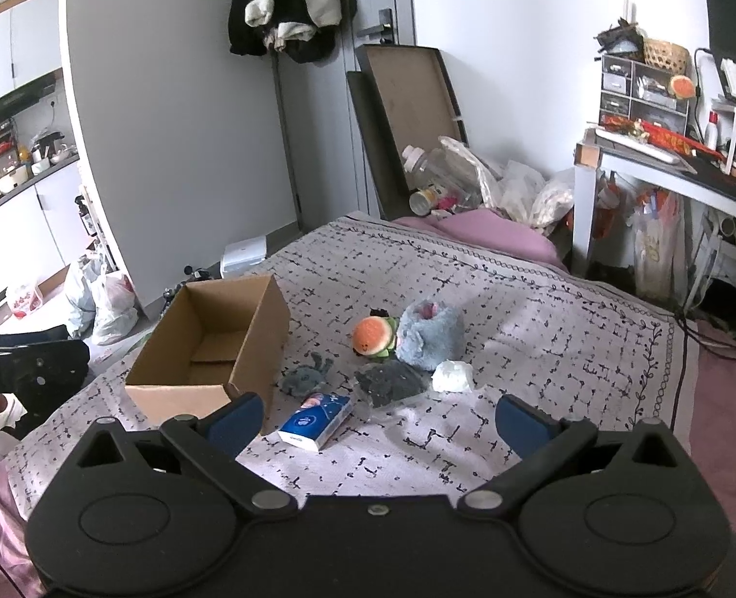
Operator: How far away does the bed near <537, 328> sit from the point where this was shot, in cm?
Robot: It's 46.3 centimeters away.
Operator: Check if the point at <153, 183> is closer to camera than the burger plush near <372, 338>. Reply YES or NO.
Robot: NO
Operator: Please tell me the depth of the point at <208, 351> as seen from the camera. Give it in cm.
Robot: 50.7 centimeters.
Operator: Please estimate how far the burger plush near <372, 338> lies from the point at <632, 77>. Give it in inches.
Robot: I'd say 31.6 inches.
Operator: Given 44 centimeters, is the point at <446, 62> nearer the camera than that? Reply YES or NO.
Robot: NO
